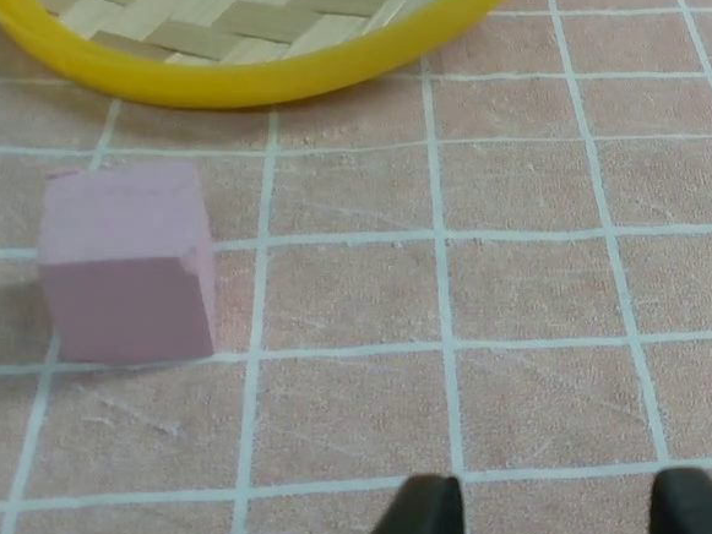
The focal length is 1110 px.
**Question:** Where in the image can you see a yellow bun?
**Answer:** Can't see any yellow bun

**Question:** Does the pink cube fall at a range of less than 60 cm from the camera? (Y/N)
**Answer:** Y

